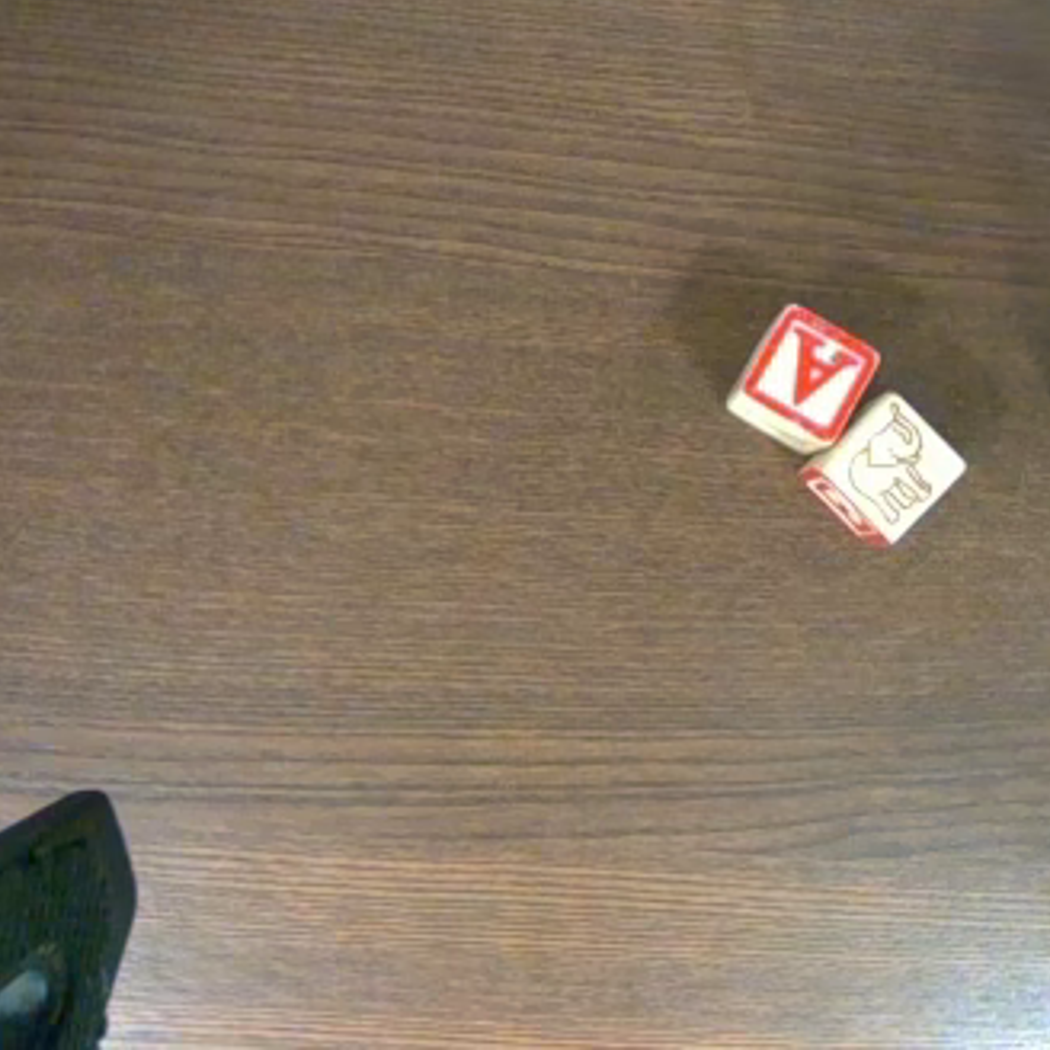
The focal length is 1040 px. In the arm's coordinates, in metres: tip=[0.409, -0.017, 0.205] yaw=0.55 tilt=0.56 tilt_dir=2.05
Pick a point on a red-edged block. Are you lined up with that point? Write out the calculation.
Red-edged block: at (805, 382)
Spot straight below the gripper: (609, 664)
Error right in the picture ≈ 0.053 m
Error up in the picture ≈ 0.079 m
Picture right, in the arm's axes = (cos(yaw), sin(yaw)) = (cos(0.55), sin(0.55)) = (0.853, 0.523)
Picture up, in the arm's axes = (-sin(yaw), cos(yaw)) = (-0.523, 0.853)
Move = error right * picture right + error up * picture up = 0.053 * (0.853, 0.523) + 0.079 * (-0.523, 0.853) = (0.004, 0.095) m
Target = tip + move = (0.409, -0.017) + (0.004, 0.095) = (0.413, 0.078) m
Distance to move = sqrt(0.004^2 + 0.095^2) = 0.095 m
Lined up (within 0.02 m)? 0.095 >= 0.02, so no
